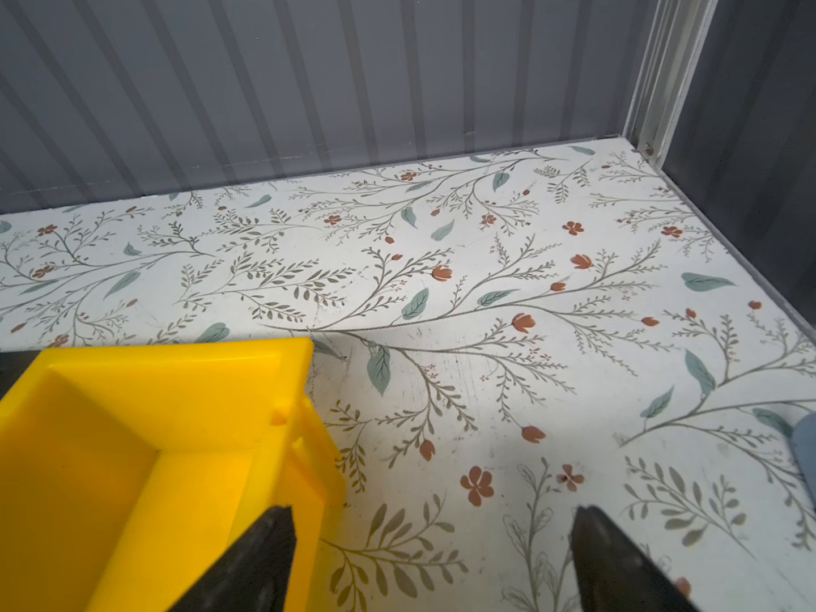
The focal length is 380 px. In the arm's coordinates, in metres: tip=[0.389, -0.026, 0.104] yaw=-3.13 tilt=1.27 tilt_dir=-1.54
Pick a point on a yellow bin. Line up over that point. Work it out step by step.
Yellow bin: pixel (135, 451)
Spot straight below the gripper: (454, 611)
Gap right in the image: about -0.163 m
Gap up in the image: about 0.061 m
Image right, in the arm's axes = (cos(yaw), sin(yaw)) = (cos(-3.13), sin(-3.13)) = (-1.000, -0.012)
Image up, in the arm's axes = (-sin(yaw), cos(yaw)) = (0.012, -1.000)
Move = gap right * image right + gap up * image up = -0.163 * (-1.000, -0.012) + 0.061 * (0.012, -1.000) = (0.164, -0.059) m
Goal = tip + move = (0.389, -0.026) + (0.164, -0.059) = (0.553, -0.085) m
Distance to move = sqrt(0.164^2 + (-0.059)^2) = 0.174 m
Lined up before moving (within 0.02 m)? 0.174 >= 0.02, so no
